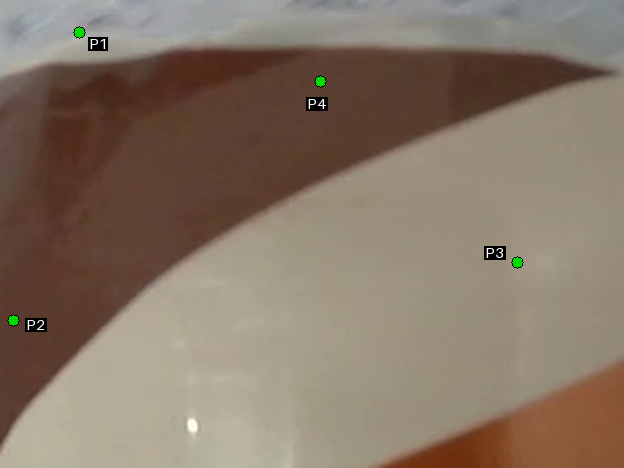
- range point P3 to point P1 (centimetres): 41
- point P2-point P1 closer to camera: point P2
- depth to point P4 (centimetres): 6
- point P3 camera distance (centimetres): 6
